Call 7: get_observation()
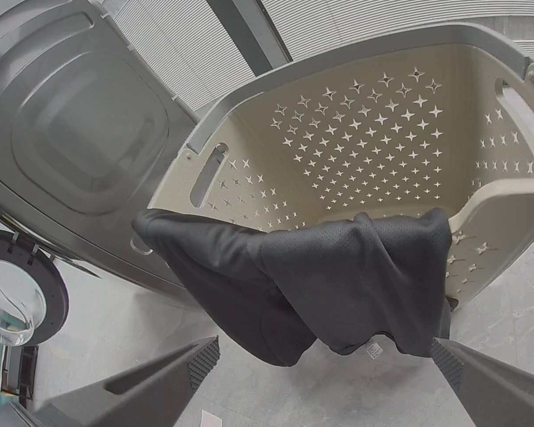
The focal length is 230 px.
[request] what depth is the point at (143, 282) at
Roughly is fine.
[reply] 41 cm
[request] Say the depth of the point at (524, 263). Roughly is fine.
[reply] 23 cm
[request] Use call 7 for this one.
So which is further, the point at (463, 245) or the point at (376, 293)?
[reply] the point at (376, 293)
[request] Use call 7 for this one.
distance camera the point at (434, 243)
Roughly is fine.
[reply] 10 cm
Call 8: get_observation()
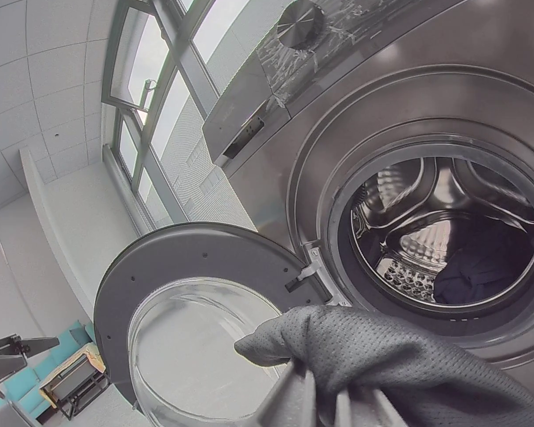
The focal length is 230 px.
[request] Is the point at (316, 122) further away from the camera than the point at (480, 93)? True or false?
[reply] true
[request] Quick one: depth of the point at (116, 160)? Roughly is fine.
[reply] 364 cm
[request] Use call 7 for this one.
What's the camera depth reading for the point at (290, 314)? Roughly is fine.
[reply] 25 cm
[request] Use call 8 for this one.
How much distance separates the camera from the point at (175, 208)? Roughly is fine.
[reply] 263 cm
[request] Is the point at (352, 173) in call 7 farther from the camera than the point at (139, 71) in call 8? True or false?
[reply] false
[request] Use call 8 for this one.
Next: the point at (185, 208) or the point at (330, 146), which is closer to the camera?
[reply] the point at (330, 146)
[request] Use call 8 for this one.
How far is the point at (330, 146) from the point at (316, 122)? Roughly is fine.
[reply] 3 cm
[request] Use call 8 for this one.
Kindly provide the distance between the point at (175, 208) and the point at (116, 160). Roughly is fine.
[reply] 203 cm
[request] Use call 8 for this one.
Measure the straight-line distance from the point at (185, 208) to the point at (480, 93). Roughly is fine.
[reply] 274 cm
